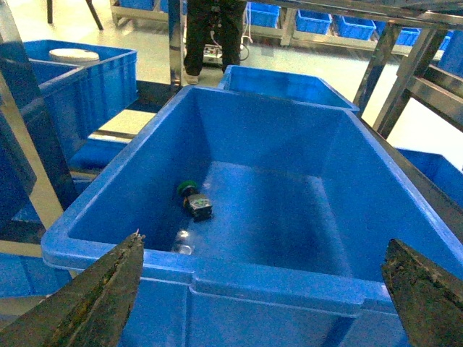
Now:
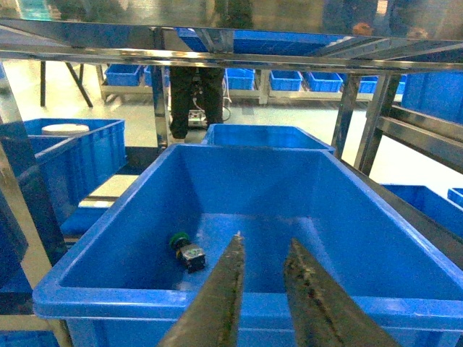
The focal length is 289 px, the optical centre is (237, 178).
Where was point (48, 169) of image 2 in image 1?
[54, 101]
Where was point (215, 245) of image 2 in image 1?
[223, 196]
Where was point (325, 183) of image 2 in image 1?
[342, 145]
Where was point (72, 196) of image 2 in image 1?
[81, 131]
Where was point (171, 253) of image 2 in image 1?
[178, 200]
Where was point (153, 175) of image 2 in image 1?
[165, 120]
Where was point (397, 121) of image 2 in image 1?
[430, 84]
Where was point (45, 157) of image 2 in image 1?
[51, 88]
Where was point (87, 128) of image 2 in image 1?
[97, 56]
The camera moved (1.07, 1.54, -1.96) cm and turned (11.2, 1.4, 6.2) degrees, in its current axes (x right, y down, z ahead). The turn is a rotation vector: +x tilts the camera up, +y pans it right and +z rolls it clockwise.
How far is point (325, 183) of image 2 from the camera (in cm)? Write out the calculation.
Match in image 1: (342, 145)
Lens distortion: small
With the camera's turn undone = (342, 145) rotated by (-11.2, -1.4, -6.2) degrees = (332, 191)
Disparity in y = 191 − 183 = 8 px, too small to triangulate
Depth ≈ 61.3 cm
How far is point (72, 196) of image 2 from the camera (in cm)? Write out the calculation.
Match in image 1: (81, 131)
Lens distortion: small
With the camera's turn undone = (81, 131) rotated by (-11.2, -1.4, -6.2) degrees = (72, 205)
Disparity in y = 205 − 196 = 9 px, too small to triangulate
Depth ≈ 66.9 cm
